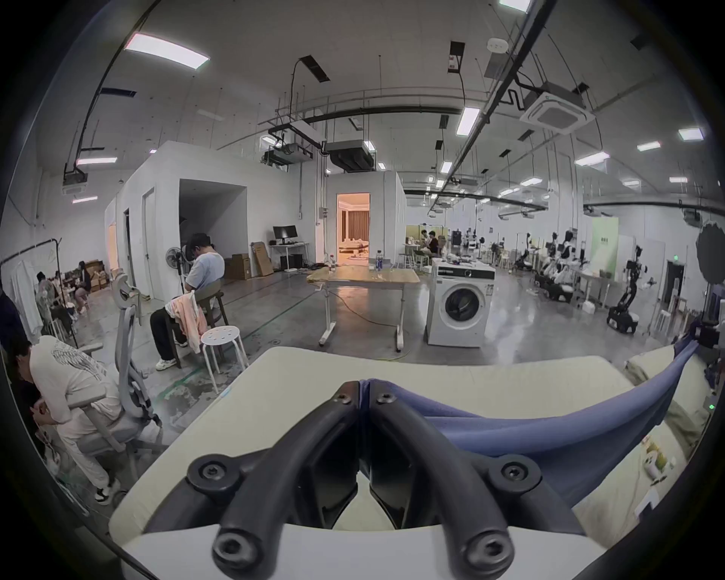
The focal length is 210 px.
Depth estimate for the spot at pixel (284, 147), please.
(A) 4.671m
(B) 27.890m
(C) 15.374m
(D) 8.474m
(A)

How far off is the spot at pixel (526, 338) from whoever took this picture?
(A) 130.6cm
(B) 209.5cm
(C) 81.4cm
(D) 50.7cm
(B)

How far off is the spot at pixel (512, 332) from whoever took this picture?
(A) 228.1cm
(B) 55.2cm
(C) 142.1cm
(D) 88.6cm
(A)

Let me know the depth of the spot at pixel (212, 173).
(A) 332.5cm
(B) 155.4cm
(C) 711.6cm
(A)

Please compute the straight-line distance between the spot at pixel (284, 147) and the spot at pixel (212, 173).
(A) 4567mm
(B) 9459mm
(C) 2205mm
(C)

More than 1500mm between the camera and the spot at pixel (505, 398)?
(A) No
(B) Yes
(A)

